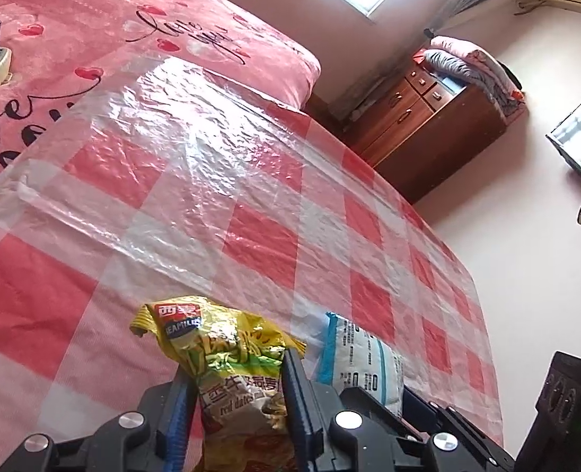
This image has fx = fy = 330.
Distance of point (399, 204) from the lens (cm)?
Close to 44.7 centimetres.

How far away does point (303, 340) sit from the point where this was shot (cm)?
Estimated at 19.7 centimetres.

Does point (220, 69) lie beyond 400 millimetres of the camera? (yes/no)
yes

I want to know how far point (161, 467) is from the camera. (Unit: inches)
Point (161, 467) sits about 2.1 inches away.

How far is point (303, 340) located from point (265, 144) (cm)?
Best guess: 19.6 centimetres.

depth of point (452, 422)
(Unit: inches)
6.7 inches.

